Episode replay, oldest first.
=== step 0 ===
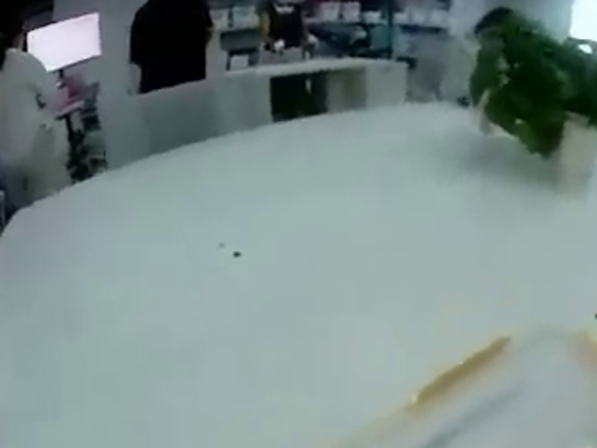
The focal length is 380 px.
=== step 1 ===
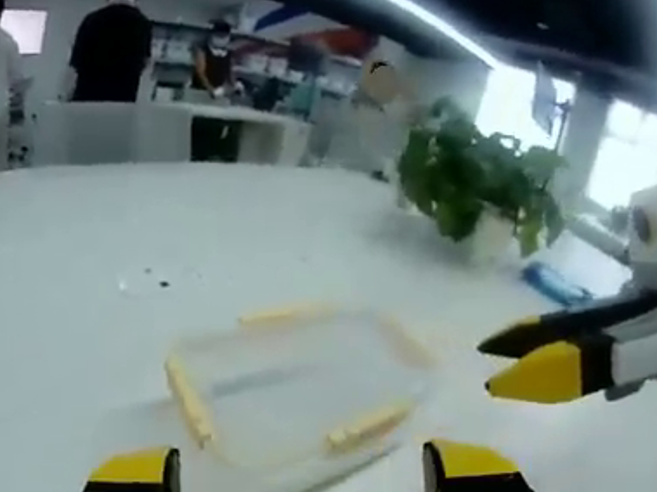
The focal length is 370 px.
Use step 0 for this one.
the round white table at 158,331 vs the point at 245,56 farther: point at 245,56
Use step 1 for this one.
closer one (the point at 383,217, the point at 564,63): point at 383,217
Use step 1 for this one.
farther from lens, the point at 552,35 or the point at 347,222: point at 552,35
